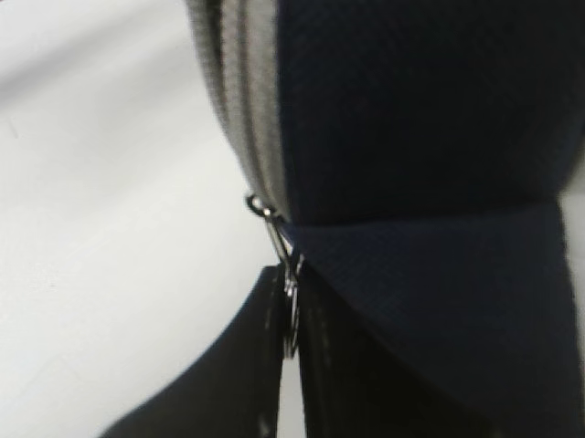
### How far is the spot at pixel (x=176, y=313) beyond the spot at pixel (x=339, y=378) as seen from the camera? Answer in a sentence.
With the spot at pixel (x=339, y=378) set to zero depth, the spot at pixel (x=176, y=313) sits at 138 mm.

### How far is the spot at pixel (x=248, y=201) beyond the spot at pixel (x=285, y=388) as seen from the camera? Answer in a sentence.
With the spot at pixel (x=285, y=388) set to zero depth, the spot at pixel (x=248, y=201) sits at 69 mm.

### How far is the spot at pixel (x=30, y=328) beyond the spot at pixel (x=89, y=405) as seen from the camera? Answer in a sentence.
With the spot at pixel (x=89, y=405) set to zero depth, the spot at pixel (x=30, y=328) sits at 34 mm.

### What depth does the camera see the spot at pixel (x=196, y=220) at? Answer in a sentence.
The scene depth at the spot at pixel (x=196, y=220) is 243 mm.

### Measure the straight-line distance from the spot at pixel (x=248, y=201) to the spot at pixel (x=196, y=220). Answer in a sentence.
Measured point to point, the spot at pixel (x=248, y=201) and the spot at pixel (x=196, y=220) are 30 mm apart.

